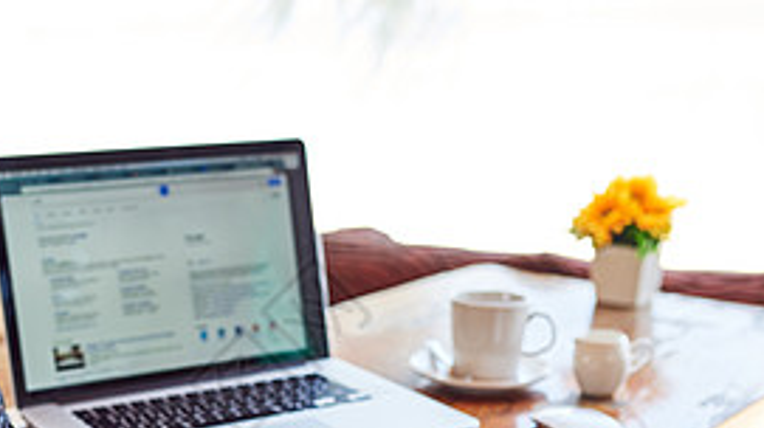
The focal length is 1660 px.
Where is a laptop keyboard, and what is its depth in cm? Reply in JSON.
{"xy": [215, 406], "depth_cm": 138.4}
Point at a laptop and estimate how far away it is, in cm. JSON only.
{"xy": [184, 316], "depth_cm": 146.5}
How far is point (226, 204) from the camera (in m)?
1.487
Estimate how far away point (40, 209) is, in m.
1.400
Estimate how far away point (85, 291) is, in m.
1.419
